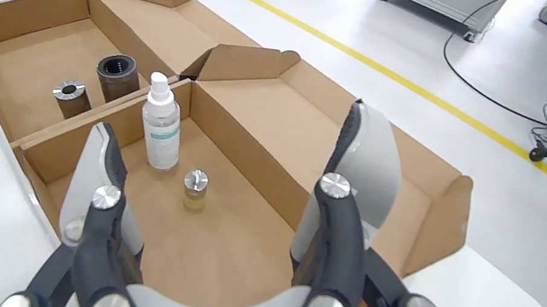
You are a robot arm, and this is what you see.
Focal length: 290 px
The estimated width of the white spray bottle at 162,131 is 4 cm.
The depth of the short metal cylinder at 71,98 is 37 cm.
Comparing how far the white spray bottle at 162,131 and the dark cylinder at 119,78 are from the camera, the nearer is the white spray bottle.
